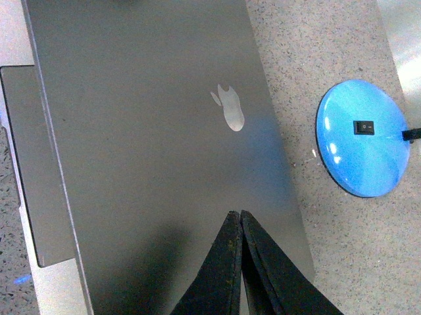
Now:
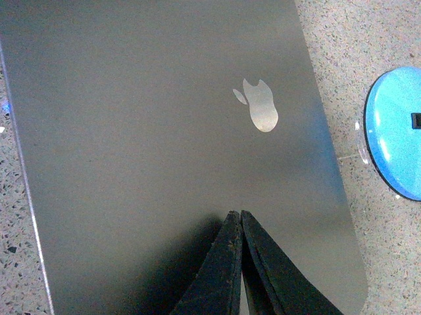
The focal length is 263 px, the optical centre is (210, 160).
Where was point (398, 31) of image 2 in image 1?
[349, 48]
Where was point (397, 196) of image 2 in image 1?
[345, 193]
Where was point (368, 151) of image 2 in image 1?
[319, 154]
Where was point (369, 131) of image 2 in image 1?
[319, 136]
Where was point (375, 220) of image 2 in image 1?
[324, 214]
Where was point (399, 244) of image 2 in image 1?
[346, 235]
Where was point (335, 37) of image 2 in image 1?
[290, 54]
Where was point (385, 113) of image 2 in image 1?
[332, 121]
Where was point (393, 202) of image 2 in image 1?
[341, 198]
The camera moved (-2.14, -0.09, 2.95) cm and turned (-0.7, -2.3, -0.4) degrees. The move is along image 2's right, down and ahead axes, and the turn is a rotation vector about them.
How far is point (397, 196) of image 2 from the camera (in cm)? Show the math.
Same point in image 1: (345, 193)
Lens distortion: small
Corrected for the turn = (345, 193) rotated by (0.7, 2.3, 0.4) degrees = (358, 191)
Disparity in x = 358 − 397 = -39 px
Pixels from centre = 358 − 210 = 148 px
Depth = (focal length × move right − pixels from centre × move ahead) ÷ disparity = (263 × (-2.14) − 148 × 2.95) ÷ (-39) = (-562.82 − 436.6) ÷ (-39) = -999.42 ÷ (-39) = 25.6 cm
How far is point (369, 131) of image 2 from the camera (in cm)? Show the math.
Same point in image 1: (319, 136)
Lens distortion: small
Corrected for the turn = (319, 136) rotated by (0.7, 2.3, 0.4) degrees = (332, 133)
Disparity in x = 332 − 369 = -37 px
Pixels from centre = 332 − 210 = 122 px
Depth = (focal length × move right − pixels from centre × move ahead) ÷ disparity = (263 × (-2.14) − 122 × 2.95) ÷ (-37) = (-562.82 − 359.9) ÷ (-37) = -922.72 ÷ (-37) = 24.9 cm
